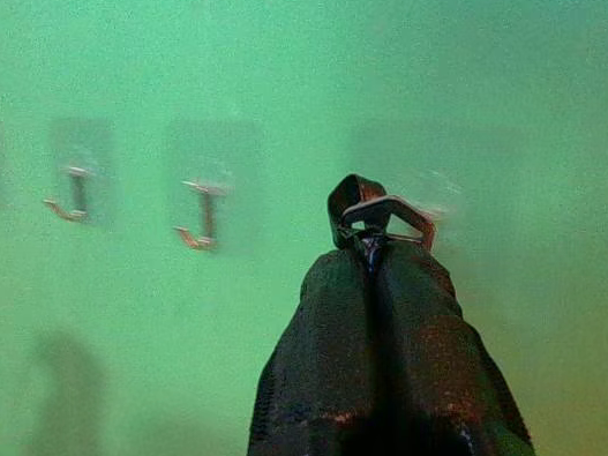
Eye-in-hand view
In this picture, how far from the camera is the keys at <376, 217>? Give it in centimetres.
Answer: Approximately 10.8 cm.
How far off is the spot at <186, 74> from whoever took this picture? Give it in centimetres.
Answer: Approximately 17.0 cm.
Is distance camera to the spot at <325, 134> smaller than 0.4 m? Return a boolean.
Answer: True
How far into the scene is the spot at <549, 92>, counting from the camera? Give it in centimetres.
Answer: Approximately 10.9 cm.
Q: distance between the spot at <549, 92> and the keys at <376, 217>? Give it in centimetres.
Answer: Approximately 5.2 cm.
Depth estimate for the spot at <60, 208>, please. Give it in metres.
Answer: Approximately 0.229 m.
